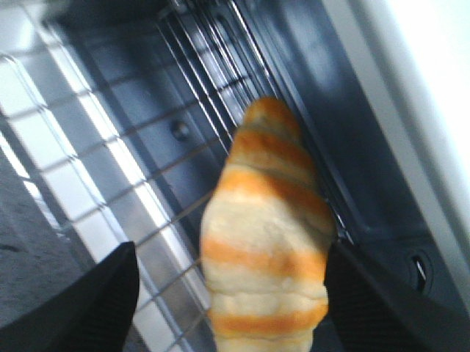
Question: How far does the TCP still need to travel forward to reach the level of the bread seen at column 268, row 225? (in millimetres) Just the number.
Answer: 37

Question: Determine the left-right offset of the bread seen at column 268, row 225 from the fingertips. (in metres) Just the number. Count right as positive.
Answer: 0.013

